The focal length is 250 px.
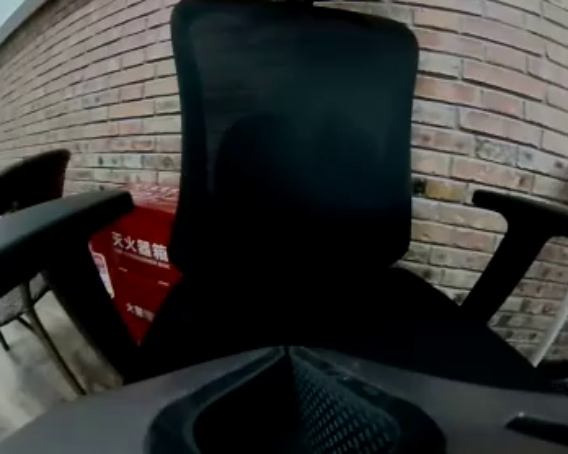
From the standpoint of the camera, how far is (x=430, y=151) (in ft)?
1.85

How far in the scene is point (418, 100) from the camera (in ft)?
1.75

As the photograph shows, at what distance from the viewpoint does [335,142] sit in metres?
0.46

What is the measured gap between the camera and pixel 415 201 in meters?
0.61

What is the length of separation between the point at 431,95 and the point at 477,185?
264 millimetres

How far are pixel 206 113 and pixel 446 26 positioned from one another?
628 millimetres

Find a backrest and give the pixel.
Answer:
(292, 142)

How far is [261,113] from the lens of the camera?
436 millimetres

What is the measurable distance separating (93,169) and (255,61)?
34.28 inches

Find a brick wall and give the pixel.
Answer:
(529, 59)

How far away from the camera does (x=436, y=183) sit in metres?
0.58

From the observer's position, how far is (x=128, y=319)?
78.2 cm

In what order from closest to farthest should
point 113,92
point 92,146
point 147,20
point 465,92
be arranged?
point 465,92 < point 147,20 < point 113,92 < point 92,146

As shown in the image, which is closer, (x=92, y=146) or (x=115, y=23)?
(x=115, y=23)

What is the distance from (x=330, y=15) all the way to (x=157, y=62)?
0.57 meters

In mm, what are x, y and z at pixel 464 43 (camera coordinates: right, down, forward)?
(455, -466, 453)

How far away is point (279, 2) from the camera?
0.45 metres

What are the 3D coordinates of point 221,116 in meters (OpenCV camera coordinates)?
(-0.115, -0.202, 0.424)

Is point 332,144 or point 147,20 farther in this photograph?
point 147,20
